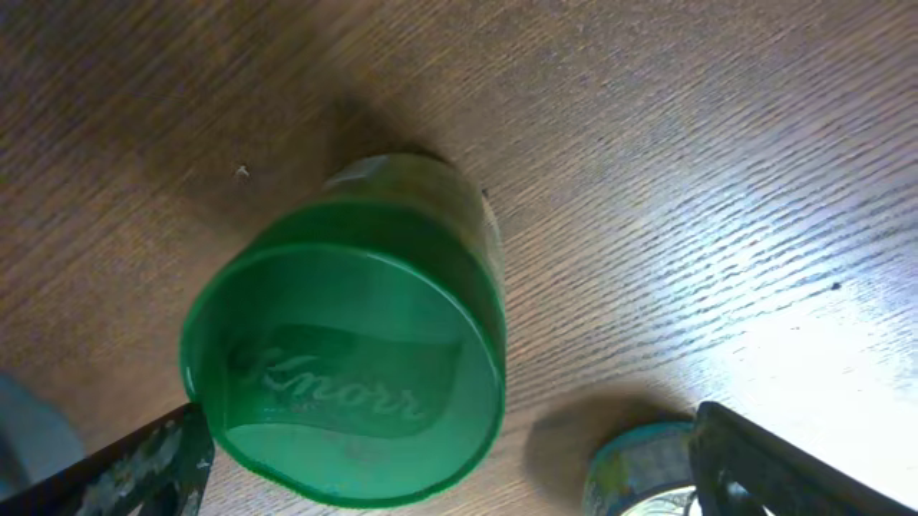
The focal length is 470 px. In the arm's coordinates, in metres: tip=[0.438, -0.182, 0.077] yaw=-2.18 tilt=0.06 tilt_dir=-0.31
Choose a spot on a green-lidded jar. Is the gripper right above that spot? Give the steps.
Green-lidded jar: pixel (352, 357)
Where the gripper would land: (453, 427)
Offset right in the image ≈ -0.018 m
Offset up in the image ≈ 0.018 m
Image right, in the arm's axes = (cos(yaw), sin(yaw)) = (cos(-2.18), sin(-2.18)) = (-0.572, -0.820)
Image up, in the arm's axes = (-sin(yaw), cos(yaw)) = (0.820, -0.572)
Move = offset right × image right + offset up × image up = -0.018 × (-0.572, -0.820) + 0.018 × (0.820, -0.572) = (0.025, 0.004) m
New position = tip + move = (0.438, -0.182) + (0.025, 0.004) = (0.463, -0.178) m
Length of the move = √(0.025² + 0.004²) = 0.025 m
Lined up (within 0.02 m)? 0.025 ≥ 0.02, so no
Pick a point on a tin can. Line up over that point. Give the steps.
Tin can: pixel (647, 466)
Where the gripper would land: (453, 427)
Offset right in the image ≈ 0.075 m
Offset up in the image ≈ -0.074 m
Image right, in the arm's axes = (cos(yaw), sin(yaw)) = (cos(-2.18), sin(-2.18)) = (-0.572, -0.820)
Image up, in the arm's axes = (-sin(yaw), cos(yaw)) = (0.820, -0.572)
Move = offset right × image right + offset up × image up = 0.075 × (-0.572, -0.820) + (-0.074) × (0.820, -0.572) = (-0.104, -0.019) m
New position = tip + move = (0.438, -0.182) + (-0.104, -0.019) = (0.334, -0.201) m
Length of the move = √((-0.104)² + (-0.019)²) = 0.106 m
Lined up before the move (within 0.02 m)? 0.106 ≥ 0.02, so no
